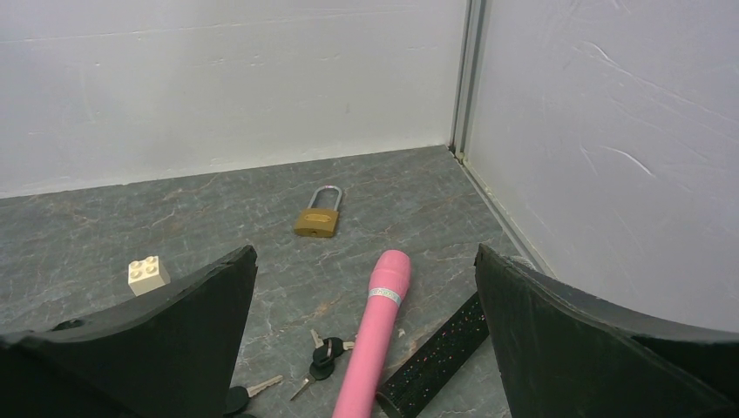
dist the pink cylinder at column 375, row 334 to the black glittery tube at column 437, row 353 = 62 mm.
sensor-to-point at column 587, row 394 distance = 73 mm.
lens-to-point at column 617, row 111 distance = 376 mm.
